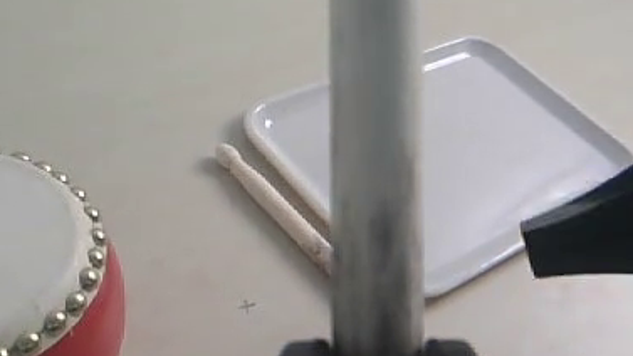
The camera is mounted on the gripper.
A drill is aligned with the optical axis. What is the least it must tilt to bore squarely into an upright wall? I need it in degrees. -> 43°
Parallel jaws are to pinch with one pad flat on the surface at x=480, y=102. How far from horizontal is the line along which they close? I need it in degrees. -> 89°
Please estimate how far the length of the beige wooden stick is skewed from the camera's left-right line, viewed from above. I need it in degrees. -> 49°
